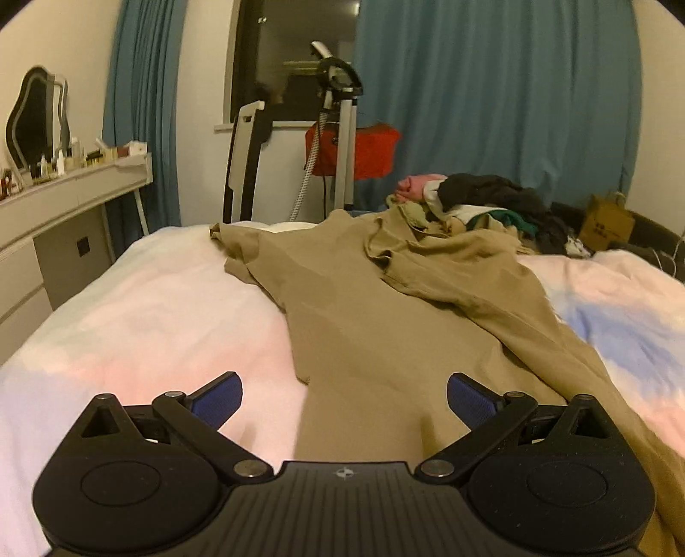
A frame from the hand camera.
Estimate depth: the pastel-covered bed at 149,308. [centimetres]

31.0cm

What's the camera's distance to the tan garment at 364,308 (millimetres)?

327mm

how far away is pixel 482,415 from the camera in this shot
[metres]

0.103m

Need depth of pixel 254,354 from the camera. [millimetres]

283mm

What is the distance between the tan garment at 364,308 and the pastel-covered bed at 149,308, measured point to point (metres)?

0.239m

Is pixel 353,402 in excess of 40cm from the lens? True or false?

False

